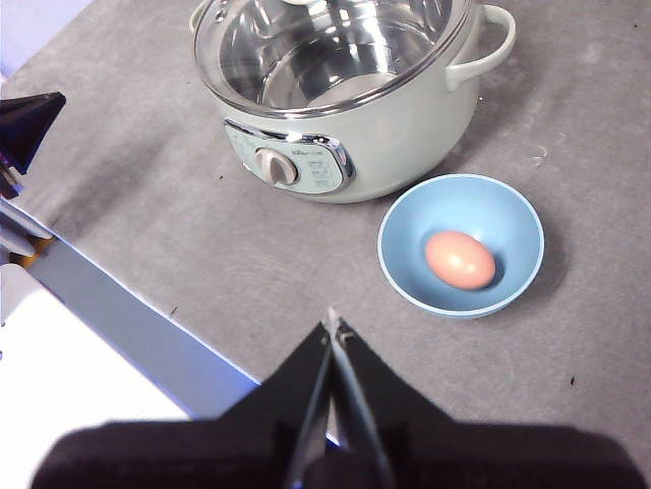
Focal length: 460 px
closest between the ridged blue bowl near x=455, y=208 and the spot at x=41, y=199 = ridged blue bowl near x=455, y=208
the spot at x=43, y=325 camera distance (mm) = 485
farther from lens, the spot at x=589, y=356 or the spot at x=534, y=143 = spot at x=534, y=143
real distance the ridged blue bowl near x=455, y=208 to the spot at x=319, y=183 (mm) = 117
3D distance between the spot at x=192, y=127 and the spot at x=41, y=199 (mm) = 207
